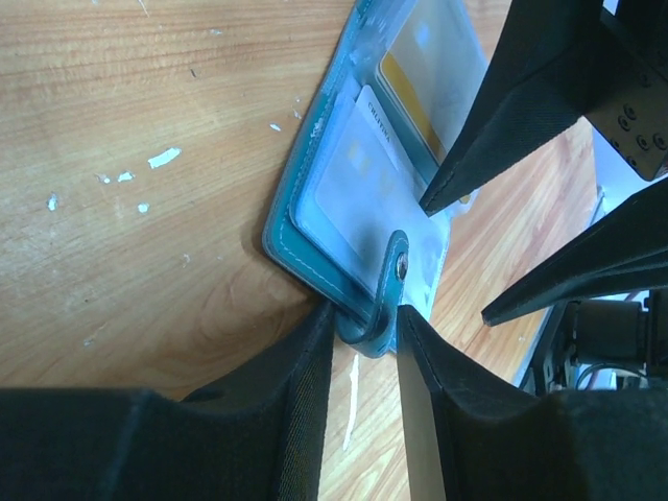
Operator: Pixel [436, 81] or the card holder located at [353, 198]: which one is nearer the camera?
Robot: card holder located at [353, 198]
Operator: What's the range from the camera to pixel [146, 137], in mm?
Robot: 106
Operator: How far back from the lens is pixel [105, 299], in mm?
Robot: 99
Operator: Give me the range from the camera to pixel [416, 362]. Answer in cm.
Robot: 9.4
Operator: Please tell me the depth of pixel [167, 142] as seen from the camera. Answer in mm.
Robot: 110
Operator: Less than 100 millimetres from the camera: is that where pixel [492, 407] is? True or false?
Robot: True.
